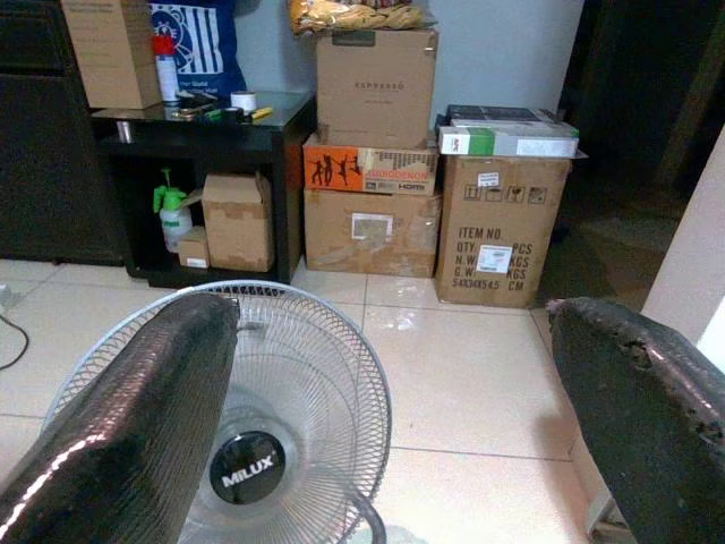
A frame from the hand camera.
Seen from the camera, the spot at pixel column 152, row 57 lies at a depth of 115.8cm.
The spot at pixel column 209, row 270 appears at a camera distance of 125.8cm.
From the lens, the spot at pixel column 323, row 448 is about 53.9cm away.
